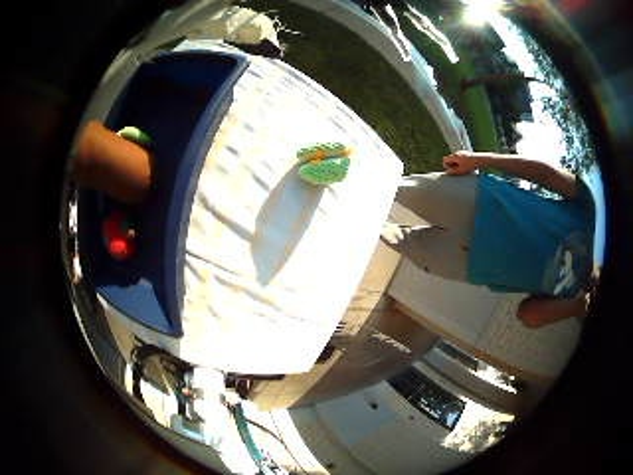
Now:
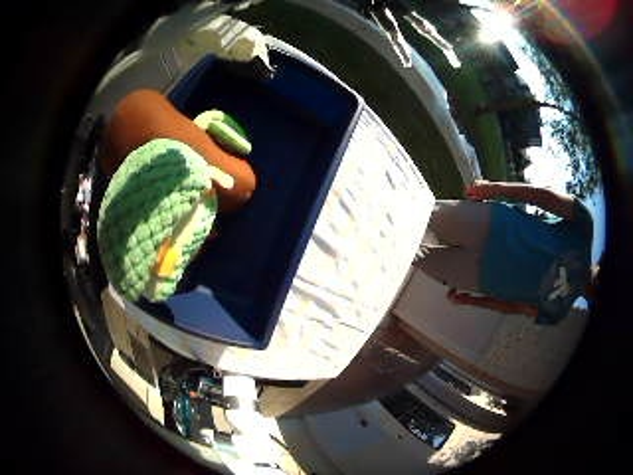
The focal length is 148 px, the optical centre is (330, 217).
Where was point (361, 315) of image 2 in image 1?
[308, 307]
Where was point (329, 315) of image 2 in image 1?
[268, 308]
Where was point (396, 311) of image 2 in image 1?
[391, 292]
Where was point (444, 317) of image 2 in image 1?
[439, 298]
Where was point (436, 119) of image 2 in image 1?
[419, 92]
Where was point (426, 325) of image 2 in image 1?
[421, 307]
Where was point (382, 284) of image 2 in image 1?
[334, 271]
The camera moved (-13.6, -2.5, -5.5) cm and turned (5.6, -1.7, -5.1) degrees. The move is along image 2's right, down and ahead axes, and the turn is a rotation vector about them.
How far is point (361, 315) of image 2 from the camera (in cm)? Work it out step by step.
Same point in image 1: (308, 307)
Lens distortion: too large to triangulate
Depth by eye ~ 34.9 cm
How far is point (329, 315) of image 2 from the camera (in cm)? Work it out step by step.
Same point in image 1: (268, 308)
Lens distortion: too large to triangulate
Depth by eye ~ 30.5 cm
